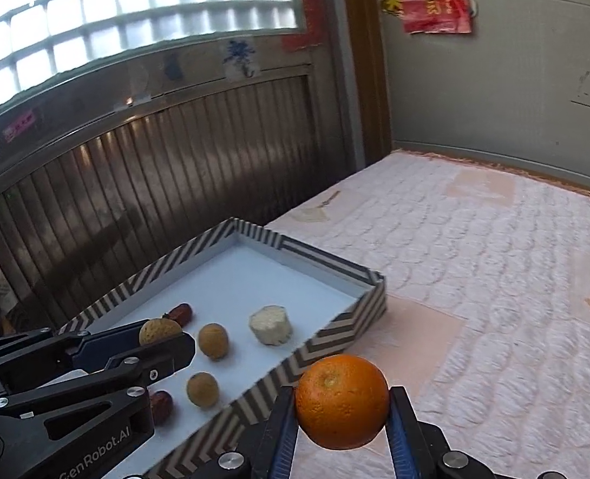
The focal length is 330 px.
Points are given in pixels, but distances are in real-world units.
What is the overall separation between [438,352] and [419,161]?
1.523ft

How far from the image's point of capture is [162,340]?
0.491 ft

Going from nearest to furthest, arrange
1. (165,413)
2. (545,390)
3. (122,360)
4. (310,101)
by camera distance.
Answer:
(122,360) < (545,390) < (165,413) < (310,101)

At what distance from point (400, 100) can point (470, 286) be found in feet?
2.107

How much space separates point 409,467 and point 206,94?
54.1 centimetres

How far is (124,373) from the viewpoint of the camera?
0.109m

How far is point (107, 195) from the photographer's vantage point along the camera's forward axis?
413mm

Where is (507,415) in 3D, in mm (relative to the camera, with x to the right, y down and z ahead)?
(133, 105, 155)

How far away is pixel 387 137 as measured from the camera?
0.815m

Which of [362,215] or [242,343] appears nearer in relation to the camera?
[242,343]

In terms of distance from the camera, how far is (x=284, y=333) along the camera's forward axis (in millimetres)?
248

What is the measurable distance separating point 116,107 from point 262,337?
370mm

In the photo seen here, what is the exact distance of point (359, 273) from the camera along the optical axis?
0.874 ft

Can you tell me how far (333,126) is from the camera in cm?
73.2

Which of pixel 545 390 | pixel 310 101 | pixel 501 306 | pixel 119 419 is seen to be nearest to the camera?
pixel 119 419

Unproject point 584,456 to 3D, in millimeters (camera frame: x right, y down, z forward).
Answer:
(174, 120, 110)

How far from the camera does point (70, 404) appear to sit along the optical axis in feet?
0.285

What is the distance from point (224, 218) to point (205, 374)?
39.2 cm

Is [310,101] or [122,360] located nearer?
[122,360]

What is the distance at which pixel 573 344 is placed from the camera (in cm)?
18.5

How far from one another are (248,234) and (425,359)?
24.4cm

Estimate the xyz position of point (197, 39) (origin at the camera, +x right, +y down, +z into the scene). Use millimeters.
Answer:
(-160, -325, 447)

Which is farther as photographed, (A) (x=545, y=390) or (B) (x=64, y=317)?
(B) (x=64, y=317)
